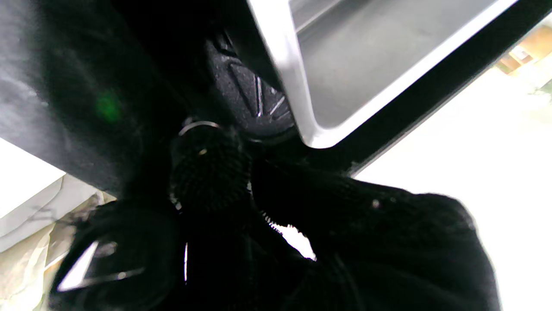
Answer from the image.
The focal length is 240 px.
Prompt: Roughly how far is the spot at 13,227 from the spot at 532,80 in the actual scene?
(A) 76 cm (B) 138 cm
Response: B

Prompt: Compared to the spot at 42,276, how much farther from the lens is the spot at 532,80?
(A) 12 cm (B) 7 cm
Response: A

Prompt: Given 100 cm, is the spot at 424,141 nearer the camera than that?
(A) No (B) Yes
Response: B

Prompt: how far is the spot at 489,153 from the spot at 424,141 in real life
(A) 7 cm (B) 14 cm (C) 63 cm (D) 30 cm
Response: B

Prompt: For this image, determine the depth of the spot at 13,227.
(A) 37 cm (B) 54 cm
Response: B

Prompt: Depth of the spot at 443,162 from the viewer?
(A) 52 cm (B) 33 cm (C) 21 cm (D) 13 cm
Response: A

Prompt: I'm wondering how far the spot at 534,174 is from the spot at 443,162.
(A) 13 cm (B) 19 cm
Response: B

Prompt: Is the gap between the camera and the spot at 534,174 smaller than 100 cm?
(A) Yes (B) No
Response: A

